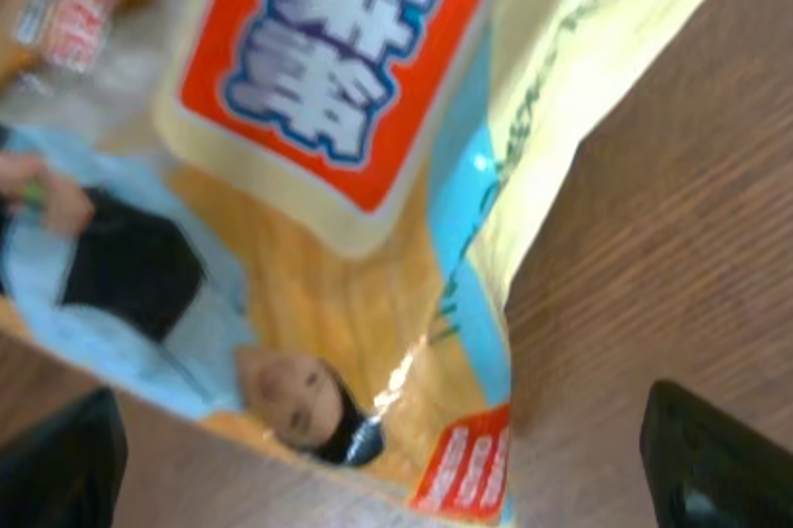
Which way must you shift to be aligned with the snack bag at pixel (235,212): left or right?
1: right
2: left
2
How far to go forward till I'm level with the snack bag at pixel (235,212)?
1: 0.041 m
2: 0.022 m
2
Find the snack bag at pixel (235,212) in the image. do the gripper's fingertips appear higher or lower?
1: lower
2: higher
1
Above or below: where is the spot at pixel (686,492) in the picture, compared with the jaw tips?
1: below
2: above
1
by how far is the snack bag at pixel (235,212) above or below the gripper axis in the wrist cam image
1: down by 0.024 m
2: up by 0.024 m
2
